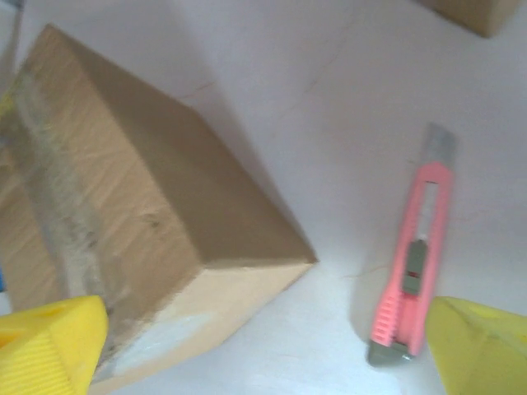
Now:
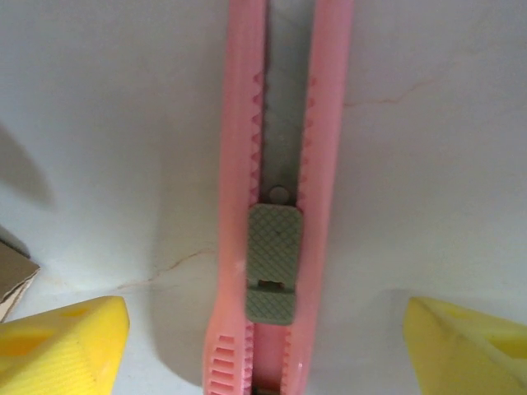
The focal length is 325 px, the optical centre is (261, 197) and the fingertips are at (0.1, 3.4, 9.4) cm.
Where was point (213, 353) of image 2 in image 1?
[381, 308]
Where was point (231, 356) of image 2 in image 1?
[388, 310]
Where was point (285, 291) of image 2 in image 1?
[417, 277]
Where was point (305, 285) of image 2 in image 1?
[424, 281]
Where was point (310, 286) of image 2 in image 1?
[426, 281]
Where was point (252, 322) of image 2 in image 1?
[402, 292]
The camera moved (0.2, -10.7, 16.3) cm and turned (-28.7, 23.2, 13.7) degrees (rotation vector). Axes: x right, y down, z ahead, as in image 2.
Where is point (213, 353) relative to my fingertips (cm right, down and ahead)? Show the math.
Match in image 1: (381, 308)
Lens distortion: small
Corrected for the turn = (381, 308) rotated by (28.7, -23.2, -13.7) degrees = (243, 125)
Shift in y = 125 - 353 = -228 px
Pixels from centre = 125 - 197 = -72 px
Depth = (focal length * move down - pixels from centre * move ahead) / shift = (325 * (-10.7) - (-72) * 16.3) / (-228) = (-3477.5 - (-1173.6)) / (-228) = -2303.9 / (-228) = 10.1 cm
Right of the camera = (x - centre x) * depth / focal length = (213 - 261) * 10.1 / 325 = -1.5 cm
Down from the camera = (y - centre y) * depth / focal length = (353 - 197) * 10.1 / 325 = 4.8 cm
From the fingertips = (right, down, depth) - fingertips = (-1.5, 4.8, 10.1) - (0.1, 3.4, 9.4) = (-1.6, 1.4, 0.7) cm
Between the fingers? maybe
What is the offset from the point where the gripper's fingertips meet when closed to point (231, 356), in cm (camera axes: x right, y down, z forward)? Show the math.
Match in image 1: (388, 310)
Lens distortion: small
Corrected for the turn = (388, 310) rotated by (28.7, -23.2, -13.7) degrees = (249, 125)
Shift in y = 125 - 356 = -231 px
Pixels from centre = 125 - 197 = -72 px
Depth = (focal length * move down - pixels from centre * move ahead) / shift = (325 * (-10.7) - (-72) * 16.3) / (-231) = (-3477.5 - (-1173.6)) / (-231) = -2303.9 / (-231) = 10.0 cm
Right of the camera = (x - centre x) * depth / focal length = (231 - 261) * 10.0 / 325 = -0.9 cm
Down from the camera = (y - centre y) * depth / focal length = (356 - 197) * 10.0 / 325 = 4.9 cm
From the fingertips = (right, down, depth) - fingertips = (-0.9, 4.9, 10.0) - (0.1, 3.4, 9.4) = (-1.0, 1.5, 0.6) cm
Between the fingers? maybe
